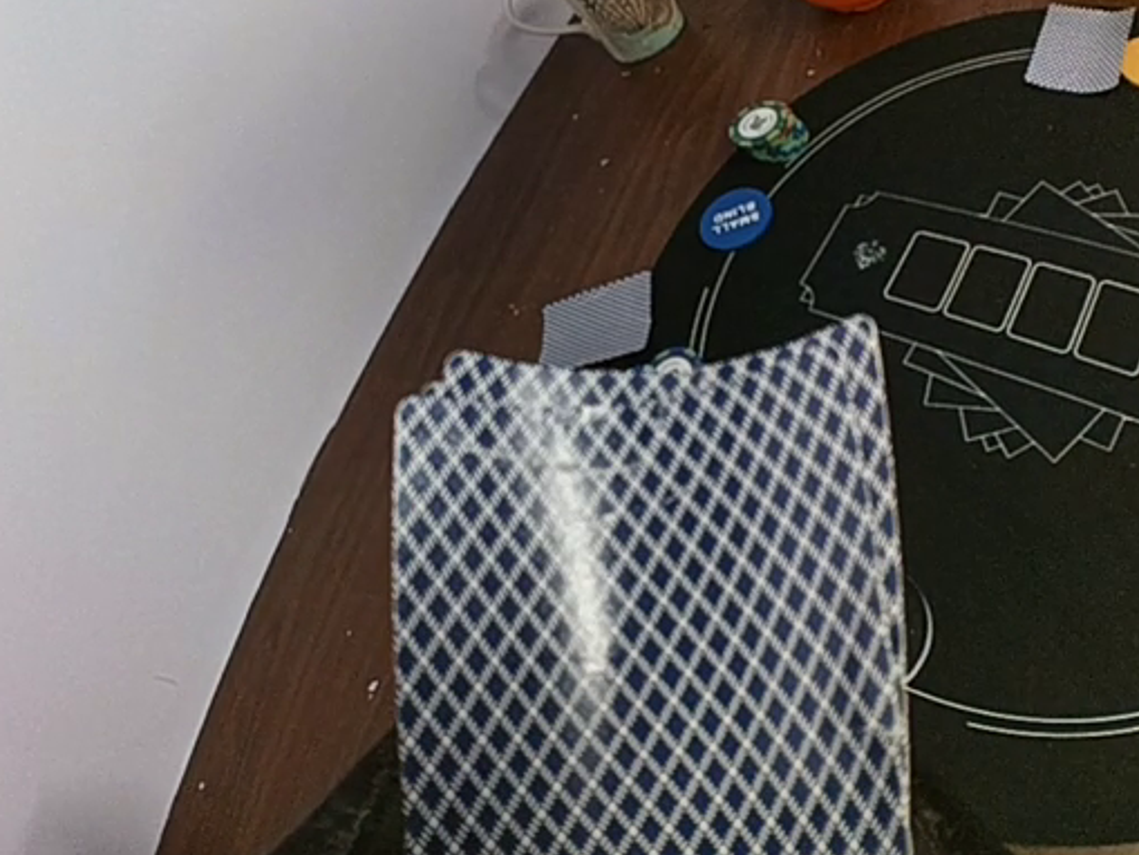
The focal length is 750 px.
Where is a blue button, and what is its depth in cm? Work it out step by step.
Location: (732, 220)
Opposite edges: (699, 231), (773, 207)
Span in the image = √((773 - 699)² + (231 - 207)²) = 78 px
Real span ≈ 5.0 cm
Distance = focal length · real span / span in the image = 750 · 5.0 / 78 = 48.1 cm
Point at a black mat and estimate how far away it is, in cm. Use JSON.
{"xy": [1106, 540], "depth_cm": 26.2}
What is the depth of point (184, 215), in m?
0.479
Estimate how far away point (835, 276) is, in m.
0.402
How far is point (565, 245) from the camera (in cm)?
54.2
